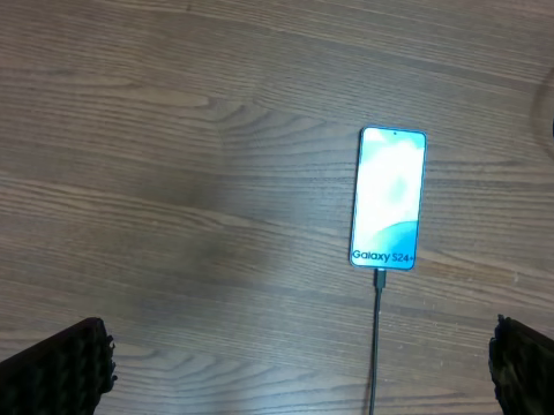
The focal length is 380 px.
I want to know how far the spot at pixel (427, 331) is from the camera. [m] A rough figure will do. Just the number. 0.43
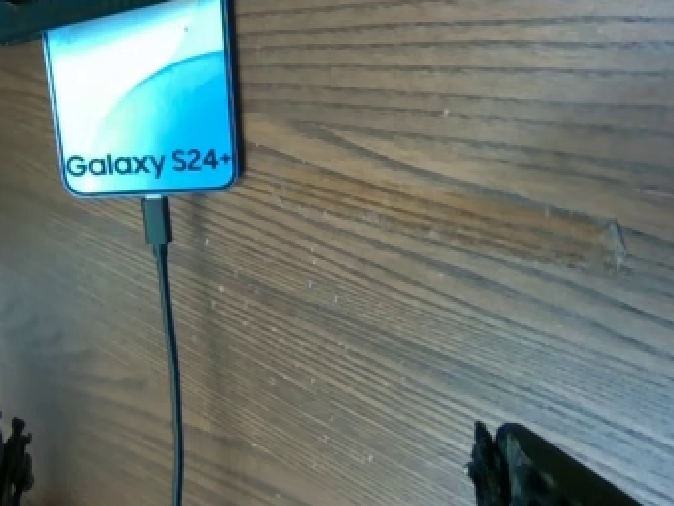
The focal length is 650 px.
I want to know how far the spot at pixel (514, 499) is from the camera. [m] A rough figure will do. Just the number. 0.09
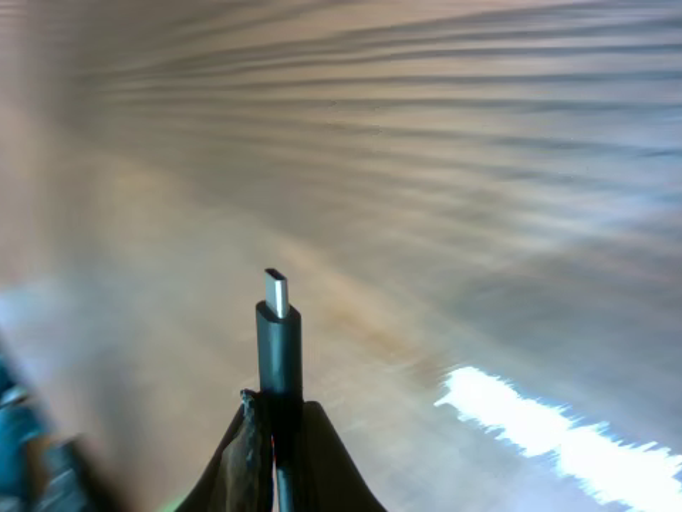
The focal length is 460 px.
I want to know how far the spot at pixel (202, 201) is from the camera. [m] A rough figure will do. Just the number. 0.23
